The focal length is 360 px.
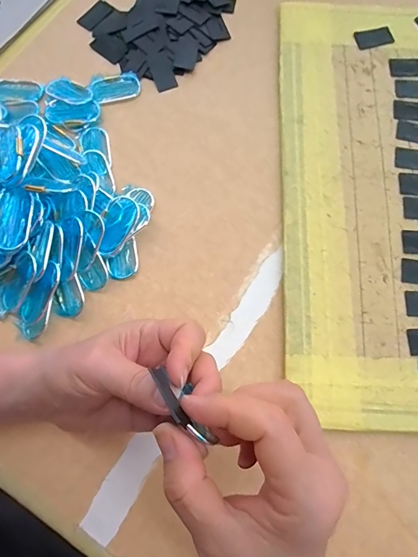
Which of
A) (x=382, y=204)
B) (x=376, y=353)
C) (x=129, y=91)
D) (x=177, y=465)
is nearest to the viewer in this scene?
(x=177, y=465)

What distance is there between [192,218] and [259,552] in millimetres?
272

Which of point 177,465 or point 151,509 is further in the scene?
point 151,509

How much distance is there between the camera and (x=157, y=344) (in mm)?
242

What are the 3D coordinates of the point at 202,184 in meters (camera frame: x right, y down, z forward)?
(-0.006, -0.097, 0.369)

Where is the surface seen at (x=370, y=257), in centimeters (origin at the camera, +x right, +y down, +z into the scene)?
(15.2, -2.0, 33.6)

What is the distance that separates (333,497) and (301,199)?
0.853ft

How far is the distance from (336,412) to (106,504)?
0.199m

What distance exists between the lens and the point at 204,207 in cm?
36.3

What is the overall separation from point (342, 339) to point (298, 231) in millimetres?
108

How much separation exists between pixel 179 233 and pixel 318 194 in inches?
5.64

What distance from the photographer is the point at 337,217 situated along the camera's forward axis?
347mm

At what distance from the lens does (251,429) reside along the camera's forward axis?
16.8cm

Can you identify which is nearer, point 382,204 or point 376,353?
point 376,353

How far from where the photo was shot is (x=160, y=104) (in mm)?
395

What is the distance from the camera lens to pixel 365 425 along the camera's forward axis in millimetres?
294

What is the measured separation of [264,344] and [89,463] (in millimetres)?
176

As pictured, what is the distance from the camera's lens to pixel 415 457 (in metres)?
0.297

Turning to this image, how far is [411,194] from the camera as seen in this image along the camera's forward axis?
353mm

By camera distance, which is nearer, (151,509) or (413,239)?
(151,509)

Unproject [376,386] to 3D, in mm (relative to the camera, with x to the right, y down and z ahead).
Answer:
(142, 92, 303)

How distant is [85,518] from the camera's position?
10.91 inches

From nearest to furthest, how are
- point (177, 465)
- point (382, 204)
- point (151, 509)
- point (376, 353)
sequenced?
point (177, 465) → point (151, 509) → point (376, 353) → point (382, 204)
